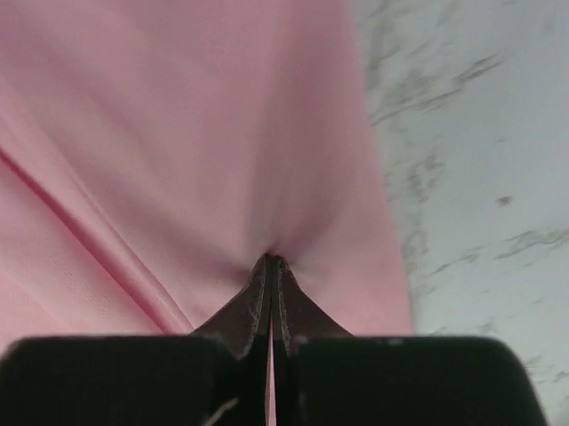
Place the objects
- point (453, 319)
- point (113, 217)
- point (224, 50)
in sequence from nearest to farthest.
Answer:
1. point (224, 50)
2. point (113, 217)
3. point (453, 319)

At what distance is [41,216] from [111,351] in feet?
0.40

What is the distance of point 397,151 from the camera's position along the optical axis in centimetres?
13.4

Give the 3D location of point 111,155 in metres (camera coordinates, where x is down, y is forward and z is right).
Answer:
(-0.019, 0.122, -0.057)

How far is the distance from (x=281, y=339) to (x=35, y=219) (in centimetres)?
10.7

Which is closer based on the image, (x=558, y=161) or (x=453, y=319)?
(x=558, y=161)

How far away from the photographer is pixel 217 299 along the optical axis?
0.16 m

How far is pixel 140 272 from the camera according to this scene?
14.6 centimetres

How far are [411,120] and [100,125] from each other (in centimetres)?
10.3

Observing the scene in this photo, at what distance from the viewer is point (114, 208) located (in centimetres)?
13.2

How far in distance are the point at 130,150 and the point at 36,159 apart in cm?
3.1

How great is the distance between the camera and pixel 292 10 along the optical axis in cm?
10.8

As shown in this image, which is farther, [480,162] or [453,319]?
[453,319]

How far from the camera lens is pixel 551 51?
12.2cm

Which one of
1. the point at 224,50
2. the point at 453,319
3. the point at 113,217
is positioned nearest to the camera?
the point at 224,50

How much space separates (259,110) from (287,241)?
0.05 m

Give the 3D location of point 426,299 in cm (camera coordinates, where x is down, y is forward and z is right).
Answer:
(4.0, 17.5, 6.6)

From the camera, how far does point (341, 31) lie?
0.366 feet

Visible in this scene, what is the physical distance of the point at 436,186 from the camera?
14.3 centimetres

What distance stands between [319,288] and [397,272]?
0.115ft

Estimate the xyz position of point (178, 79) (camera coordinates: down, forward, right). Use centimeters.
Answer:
(-4.1, 11.3, -3.2)

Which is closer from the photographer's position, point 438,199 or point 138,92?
point 138,92

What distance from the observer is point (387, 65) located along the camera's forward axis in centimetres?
11.8
